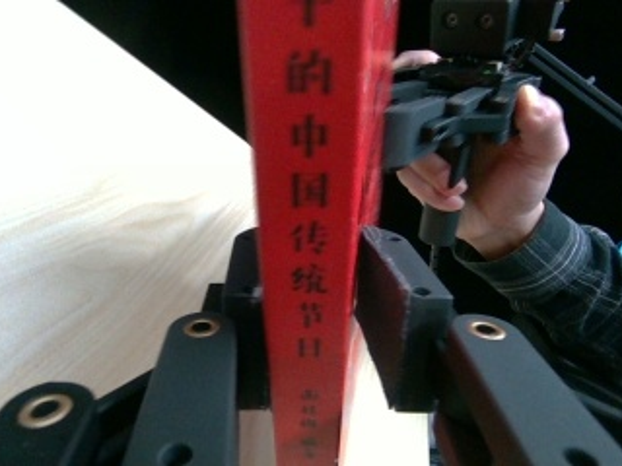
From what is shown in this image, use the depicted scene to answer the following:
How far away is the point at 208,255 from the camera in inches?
12.13

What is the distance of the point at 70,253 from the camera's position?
0.23m

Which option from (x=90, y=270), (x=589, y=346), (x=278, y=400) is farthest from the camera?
(x=589, y=346)

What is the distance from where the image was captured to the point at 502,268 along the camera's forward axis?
1.098ft

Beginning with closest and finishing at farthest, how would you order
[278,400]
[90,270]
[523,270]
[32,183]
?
[278,400] → [90,270] → [32,183] → [523,270]

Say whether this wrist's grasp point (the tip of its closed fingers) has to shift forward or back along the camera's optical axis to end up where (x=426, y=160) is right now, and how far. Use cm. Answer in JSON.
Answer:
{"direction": "forward", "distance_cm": 14.1}

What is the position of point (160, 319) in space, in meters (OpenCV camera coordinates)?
(-0.086, 0.049, 0.235)

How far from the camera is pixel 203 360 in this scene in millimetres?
63

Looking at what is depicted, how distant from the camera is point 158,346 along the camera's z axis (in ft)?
0.72

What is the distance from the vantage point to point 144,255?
266mm

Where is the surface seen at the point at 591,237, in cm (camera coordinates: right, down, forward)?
(22.3, 0.4, 35.2)

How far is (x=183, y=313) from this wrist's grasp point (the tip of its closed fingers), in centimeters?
16.1

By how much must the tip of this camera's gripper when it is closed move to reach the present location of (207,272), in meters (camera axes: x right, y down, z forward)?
(-0.074, 0.020, 0.177)

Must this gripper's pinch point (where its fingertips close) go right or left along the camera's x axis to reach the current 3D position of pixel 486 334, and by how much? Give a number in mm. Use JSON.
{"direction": "right", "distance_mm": 27}

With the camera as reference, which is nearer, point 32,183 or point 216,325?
point 216,325

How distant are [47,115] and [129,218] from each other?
119 mm

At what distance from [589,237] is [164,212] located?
1.099 feet

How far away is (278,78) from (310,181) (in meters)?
0.01

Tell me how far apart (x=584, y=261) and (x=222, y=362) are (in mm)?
361

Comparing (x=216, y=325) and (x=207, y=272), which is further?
(x=207, y=272)

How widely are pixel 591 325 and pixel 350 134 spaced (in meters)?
0.39

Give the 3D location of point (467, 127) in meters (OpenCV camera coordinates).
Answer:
(0.071, -0.048, 0.198)

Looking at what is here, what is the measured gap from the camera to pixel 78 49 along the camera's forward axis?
440 millimetres

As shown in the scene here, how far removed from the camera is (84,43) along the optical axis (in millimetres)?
461

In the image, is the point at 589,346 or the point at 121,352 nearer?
the point at 121,352

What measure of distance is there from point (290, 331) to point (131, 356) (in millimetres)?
169

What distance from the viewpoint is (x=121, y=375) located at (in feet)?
0.64
